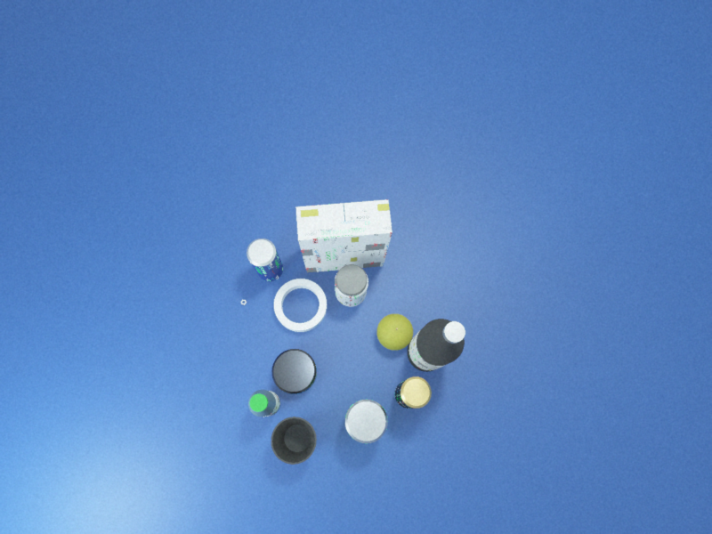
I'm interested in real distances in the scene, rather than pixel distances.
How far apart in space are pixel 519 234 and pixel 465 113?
0.979 ft

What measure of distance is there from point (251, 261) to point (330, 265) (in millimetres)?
168

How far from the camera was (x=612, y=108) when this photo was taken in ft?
4.122

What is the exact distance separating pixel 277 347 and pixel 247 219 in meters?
0.276

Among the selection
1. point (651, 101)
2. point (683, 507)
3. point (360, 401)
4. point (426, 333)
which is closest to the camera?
point (426, 333)

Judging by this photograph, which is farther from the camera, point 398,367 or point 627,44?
point 627,44

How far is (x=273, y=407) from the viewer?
0.995m

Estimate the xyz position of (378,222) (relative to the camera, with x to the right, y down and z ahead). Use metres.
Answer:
(0.038, -0.074, 0.941)

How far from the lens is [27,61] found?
125.7 centimetres

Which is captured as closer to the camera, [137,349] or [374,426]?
[374,426]

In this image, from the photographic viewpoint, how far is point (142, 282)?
1138 mm

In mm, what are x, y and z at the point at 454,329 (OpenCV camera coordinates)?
(144, 92, 823)

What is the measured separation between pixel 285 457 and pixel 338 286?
12.57 inches

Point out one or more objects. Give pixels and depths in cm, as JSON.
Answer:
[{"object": "can", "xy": [413, 392], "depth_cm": 96.3}, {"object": "bottle", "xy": [263, 403], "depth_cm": 96.0}]

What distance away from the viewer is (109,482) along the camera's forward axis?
104.3 cm

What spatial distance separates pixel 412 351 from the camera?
1.027 meters

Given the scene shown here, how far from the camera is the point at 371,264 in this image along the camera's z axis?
44.65 inches

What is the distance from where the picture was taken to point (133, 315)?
112.1 cm
